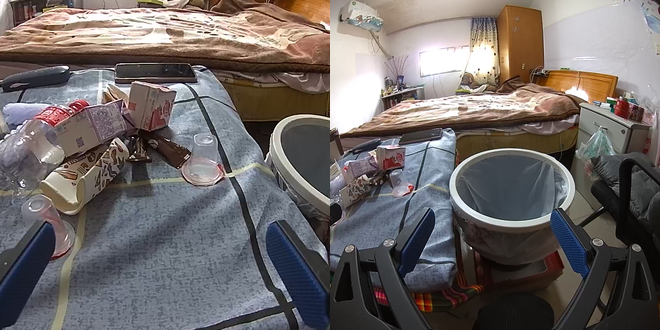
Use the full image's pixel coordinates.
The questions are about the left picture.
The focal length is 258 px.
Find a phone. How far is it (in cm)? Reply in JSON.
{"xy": [155, 72], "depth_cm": 49.1}
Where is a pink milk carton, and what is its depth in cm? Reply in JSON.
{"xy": [151, 110], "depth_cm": 28.5}
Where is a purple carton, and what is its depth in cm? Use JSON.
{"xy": [90, 128], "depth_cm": 23.0}
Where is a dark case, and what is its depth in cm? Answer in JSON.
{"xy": [36, 79], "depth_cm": 44.8}
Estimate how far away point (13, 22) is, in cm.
213.6
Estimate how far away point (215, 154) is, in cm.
29.9
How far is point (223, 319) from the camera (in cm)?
13.8
